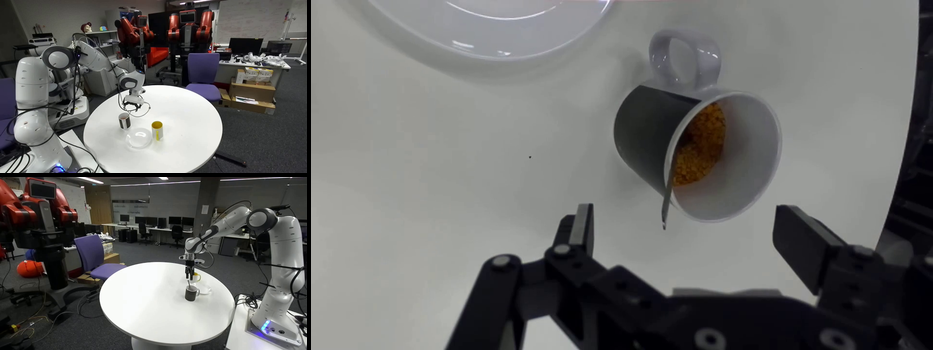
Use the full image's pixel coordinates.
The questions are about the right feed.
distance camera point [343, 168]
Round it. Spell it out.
twenty-three centimetres
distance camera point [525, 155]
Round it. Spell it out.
twenty-seven centimetres
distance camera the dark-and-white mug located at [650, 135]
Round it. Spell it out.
twenty-one centimetres
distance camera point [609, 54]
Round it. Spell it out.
twenty-seven centimetres
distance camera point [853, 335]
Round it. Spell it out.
seven centimetres
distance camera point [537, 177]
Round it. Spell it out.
twenty-eight centimetres
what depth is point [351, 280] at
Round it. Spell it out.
twenty-five centimetres
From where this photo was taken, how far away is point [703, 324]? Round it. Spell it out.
seven centimetres
